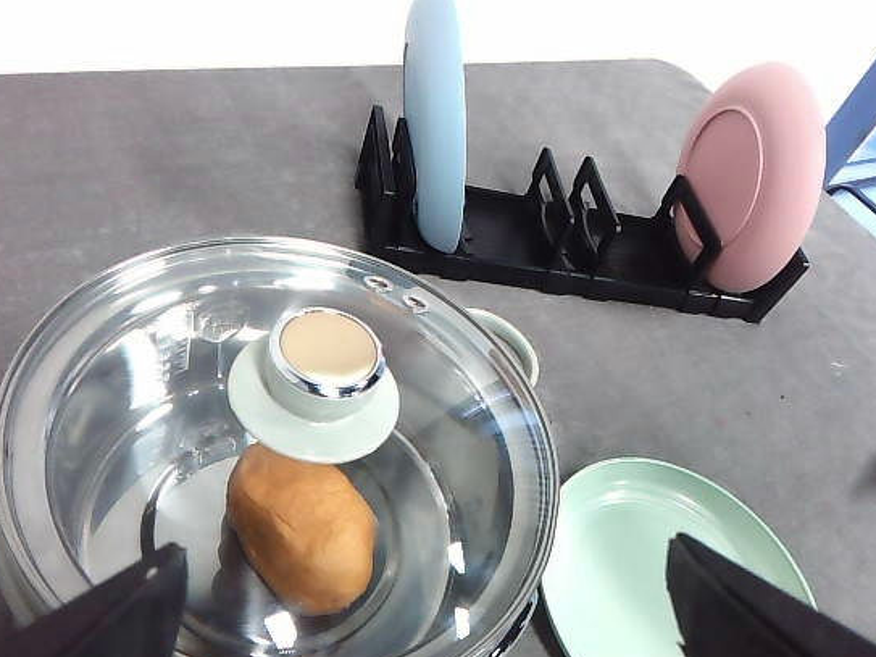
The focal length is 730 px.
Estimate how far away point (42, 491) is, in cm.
28.8
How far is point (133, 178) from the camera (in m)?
0.61
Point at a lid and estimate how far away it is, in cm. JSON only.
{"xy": [118, 438], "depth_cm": 37.1}
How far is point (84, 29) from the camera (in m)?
0.66
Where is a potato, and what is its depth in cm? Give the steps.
Pixel: (305, 527)
Edge pixels: (244, 453), (359, 595)
Span in pixels = √((359 - 244)² + (595 - 453)²) = 183 px
Physical span ≈ 8.9 cm
Distance = focal length × physical span / span in pixels = 730 × 8.9 / 183 = 35.5 cm
